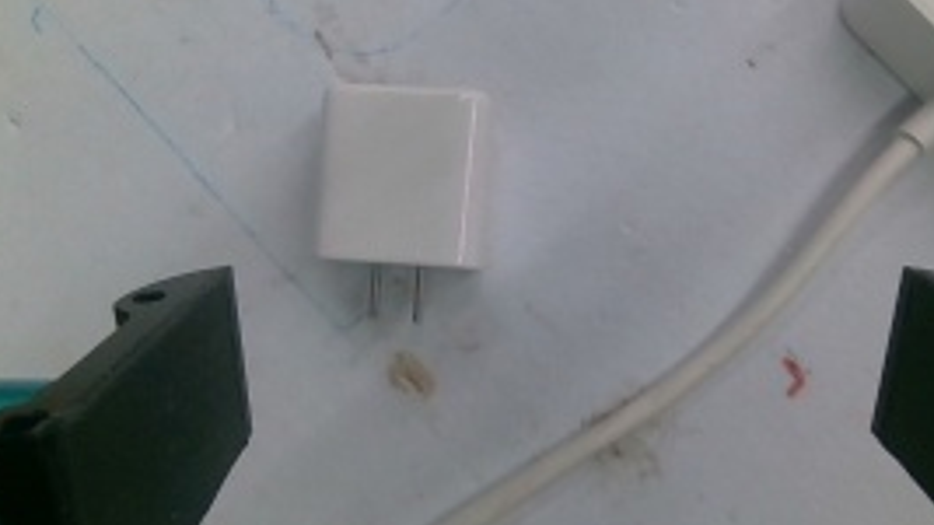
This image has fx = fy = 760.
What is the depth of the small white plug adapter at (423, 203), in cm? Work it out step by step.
True size ≈ 4.4 cm
Edges: (321, 197), (481, 207)
Size in the image = √((481 − 321)² + (207 − 197)²) = 160 px
Distance from the camera = focal length × true size ÷ size in the image = 760 × 4.4 ÷ 160 = 20.9 cm
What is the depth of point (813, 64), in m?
0.22
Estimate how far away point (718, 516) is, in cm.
22.0
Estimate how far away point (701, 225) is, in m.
0.22
